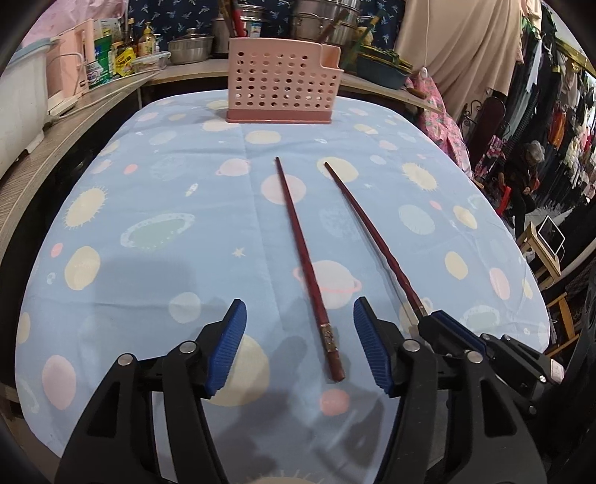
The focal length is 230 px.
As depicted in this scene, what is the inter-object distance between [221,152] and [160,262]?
0.546 ft

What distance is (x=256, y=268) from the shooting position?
0.561ft

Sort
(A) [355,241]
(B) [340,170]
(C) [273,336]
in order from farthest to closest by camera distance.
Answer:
1. (B) [340,170]
2. (A) [355,241]
3. (C) [273,336]

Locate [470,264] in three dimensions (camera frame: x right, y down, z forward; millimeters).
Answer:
(196, 27, 207)

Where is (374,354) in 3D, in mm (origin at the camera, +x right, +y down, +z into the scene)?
(32, 48, 85)

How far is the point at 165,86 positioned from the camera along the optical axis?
48.7cm

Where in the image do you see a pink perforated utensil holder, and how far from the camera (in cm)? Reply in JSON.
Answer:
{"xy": [279, 91], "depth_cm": 30.2}

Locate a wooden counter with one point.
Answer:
(55, 127)

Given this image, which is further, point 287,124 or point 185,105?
point 185,105

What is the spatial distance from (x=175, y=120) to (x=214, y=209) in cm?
25.5

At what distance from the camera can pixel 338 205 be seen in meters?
0.229

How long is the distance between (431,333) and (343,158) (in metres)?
0.239

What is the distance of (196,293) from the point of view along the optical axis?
5.91 inches

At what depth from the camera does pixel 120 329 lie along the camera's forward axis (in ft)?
0.389

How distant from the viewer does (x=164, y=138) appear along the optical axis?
0.906ft

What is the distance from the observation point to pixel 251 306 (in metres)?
0.151

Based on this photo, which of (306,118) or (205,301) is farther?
(306,118)

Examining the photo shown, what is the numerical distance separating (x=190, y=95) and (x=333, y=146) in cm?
38.6

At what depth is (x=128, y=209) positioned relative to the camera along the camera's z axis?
0.185 metres
